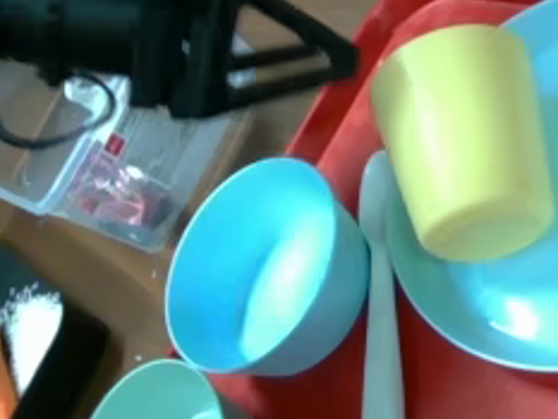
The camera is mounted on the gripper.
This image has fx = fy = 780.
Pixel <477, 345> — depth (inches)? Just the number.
12.9
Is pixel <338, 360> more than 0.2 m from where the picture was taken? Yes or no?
Yes
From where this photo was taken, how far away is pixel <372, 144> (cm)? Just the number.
44.2
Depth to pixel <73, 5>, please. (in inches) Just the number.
12.7
